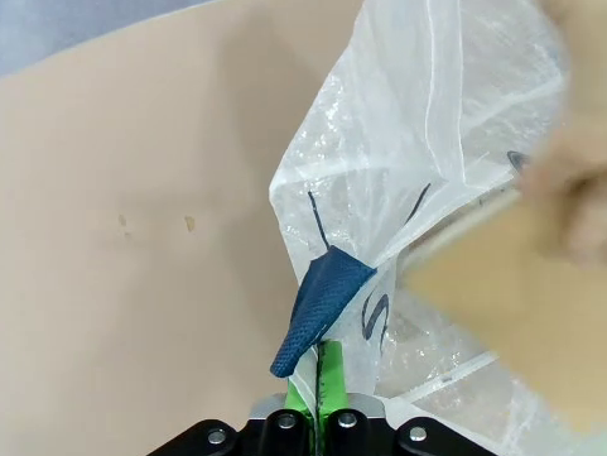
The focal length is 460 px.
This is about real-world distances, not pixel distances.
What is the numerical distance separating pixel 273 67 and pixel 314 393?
1.059ft

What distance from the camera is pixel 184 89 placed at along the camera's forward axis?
1.239 ft

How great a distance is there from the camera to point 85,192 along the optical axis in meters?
0.37

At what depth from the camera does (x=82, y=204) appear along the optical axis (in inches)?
14.51

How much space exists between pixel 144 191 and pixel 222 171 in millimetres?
69

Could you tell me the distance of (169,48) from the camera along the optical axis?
1.236ft

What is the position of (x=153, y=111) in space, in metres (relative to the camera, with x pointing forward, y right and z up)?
(0.375, -0.130, 0.100)

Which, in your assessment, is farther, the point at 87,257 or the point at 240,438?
the point at 87,257

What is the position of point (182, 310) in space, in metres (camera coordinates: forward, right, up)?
(0.375, -0.103, -0.069)

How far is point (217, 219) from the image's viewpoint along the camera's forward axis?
0.38m

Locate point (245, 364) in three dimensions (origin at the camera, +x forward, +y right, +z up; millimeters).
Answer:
(379, -50, -116)

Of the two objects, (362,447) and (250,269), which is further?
(250,269)

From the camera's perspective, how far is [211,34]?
380 millimetres

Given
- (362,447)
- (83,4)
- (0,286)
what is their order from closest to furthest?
(362,447), (0,286), (83,4)

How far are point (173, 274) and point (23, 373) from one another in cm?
18.2

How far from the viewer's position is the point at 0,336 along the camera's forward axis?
0.36 m

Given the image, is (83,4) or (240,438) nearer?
(240,438)

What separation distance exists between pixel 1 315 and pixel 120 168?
0.18 m

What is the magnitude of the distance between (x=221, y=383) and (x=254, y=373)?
0.099ft

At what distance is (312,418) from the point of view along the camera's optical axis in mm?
109

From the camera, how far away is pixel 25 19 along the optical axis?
1232 mm

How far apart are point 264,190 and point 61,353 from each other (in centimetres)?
23.5

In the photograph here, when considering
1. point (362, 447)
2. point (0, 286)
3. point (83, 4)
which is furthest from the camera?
point (83, 4)
